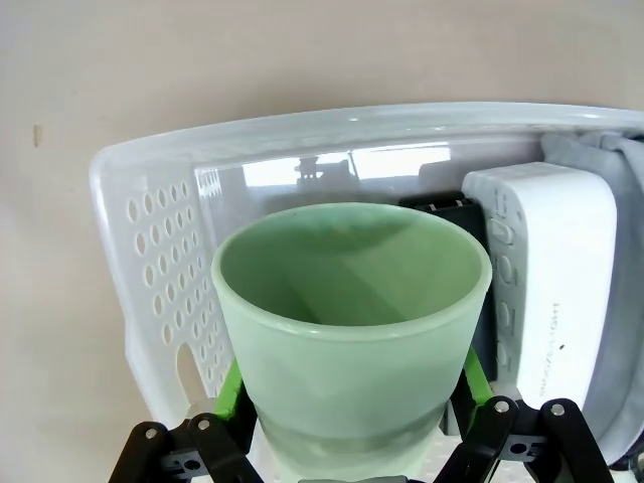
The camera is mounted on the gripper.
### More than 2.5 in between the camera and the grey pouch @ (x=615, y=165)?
Yes.

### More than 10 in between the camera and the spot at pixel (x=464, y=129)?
No.

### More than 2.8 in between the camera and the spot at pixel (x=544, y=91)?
Yes.

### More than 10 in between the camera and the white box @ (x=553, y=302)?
No.

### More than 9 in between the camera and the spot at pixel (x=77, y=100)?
No.

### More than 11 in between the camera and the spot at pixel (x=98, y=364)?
No.

